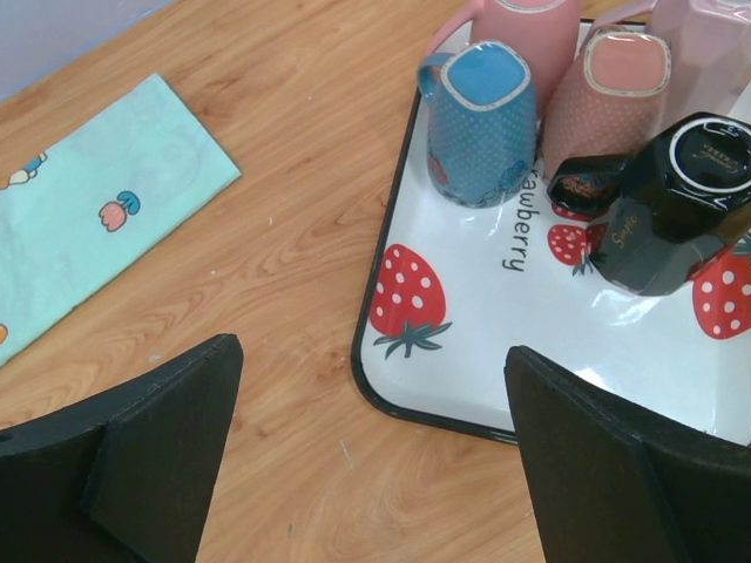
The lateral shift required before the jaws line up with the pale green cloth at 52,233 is 11.3 inches to the left.
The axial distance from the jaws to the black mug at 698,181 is 5.3 inches.
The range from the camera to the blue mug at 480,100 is 12.2 inches.
